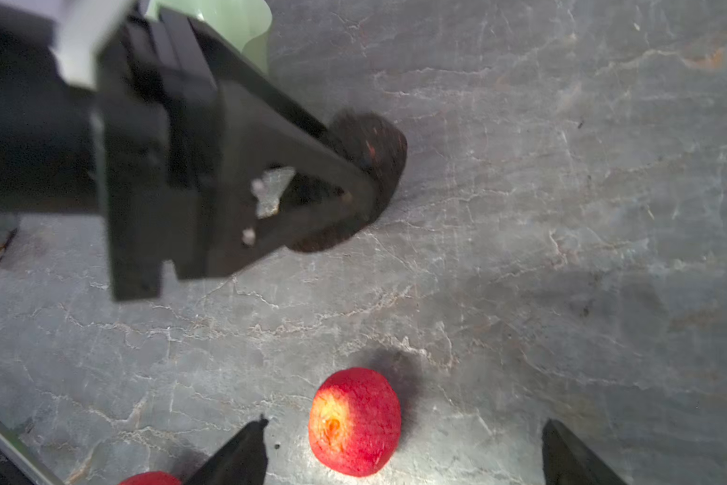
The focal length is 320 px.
1. In the real world, how wide is the small red apple at 355,413? Tell me briefly.
About 4.9cm, judging by the image.
